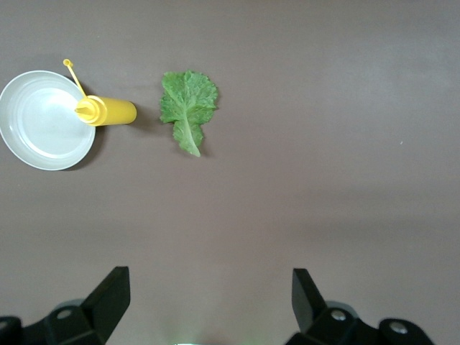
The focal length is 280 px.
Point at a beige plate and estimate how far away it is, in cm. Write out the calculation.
Position in the image: (44, 119)
Opposite edges: (47, 71), (47, 170)
Size in pixels = 170 - 71 = 99 px
True size ≈ 19.9 cm
Distance = focal length · true size / size in pixels = 280 · 19.9 / 99 = 56.3 cm
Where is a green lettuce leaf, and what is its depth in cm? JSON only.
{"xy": [188, 104], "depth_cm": 54.7}
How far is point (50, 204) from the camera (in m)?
0.614
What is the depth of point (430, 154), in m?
0.574
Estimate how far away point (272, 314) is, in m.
0.650
